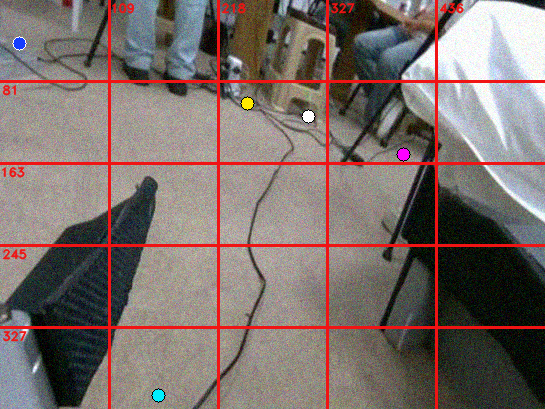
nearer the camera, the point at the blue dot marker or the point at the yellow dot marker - the point at the blue dot marker
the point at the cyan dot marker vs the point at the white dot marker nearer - the point at the cyan dot marker
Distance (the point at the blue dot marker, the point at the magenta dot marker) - 2.24 metres
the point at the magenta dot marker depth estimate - 2.35 metres
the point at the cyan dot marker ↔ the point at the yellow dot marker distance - 1.58 metres
